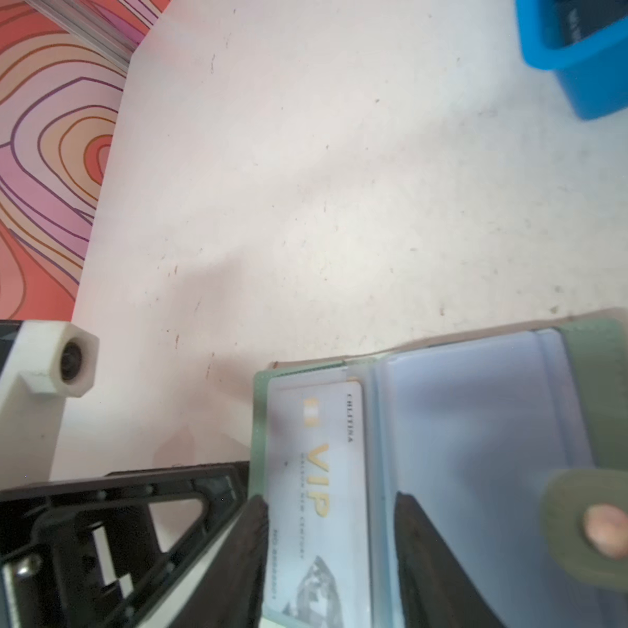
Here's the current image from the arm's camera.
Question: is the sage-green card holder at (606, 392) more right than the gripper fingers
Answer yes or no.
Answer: Yes

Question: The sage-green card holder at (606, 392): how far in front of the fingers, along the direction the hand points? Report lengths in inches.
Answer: The approach depth from the fingertips to the sage-green card holder at (606, 392) is about 0.6 inches.

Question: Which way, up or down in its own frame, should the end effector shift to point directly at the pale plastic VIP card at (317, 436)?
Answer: For pointing at the pale plastic VIP card at (317, 436), the required vertical shift in the gripper's own frame is down.

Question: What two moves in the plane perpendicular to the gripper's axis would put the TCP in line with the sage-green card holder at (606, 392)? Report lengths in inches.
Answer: To line the gripper up with the sage-green card holder at (606, 392) in its own frame, it should move 3.1 inches right and 1.0 inches up.

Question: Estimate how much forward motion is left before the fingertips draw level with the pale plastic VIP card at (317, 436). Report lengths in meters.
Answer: Along the tool axis, the pale plastic VIP card at (317, 436) sits beyond the tool tip by 0.054 meters.

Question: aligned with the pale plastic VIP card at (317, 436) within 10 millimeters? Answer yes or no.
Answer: No

